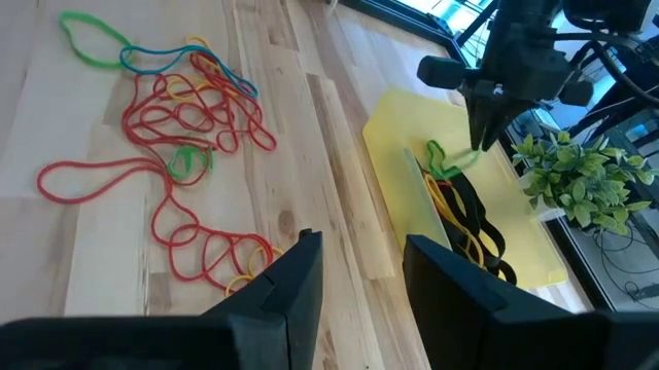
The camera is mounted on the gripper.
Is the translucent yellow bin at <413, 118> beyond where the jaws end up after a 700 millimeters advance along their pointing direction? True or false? False.
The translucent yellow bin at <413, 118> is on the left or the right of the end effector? Right!
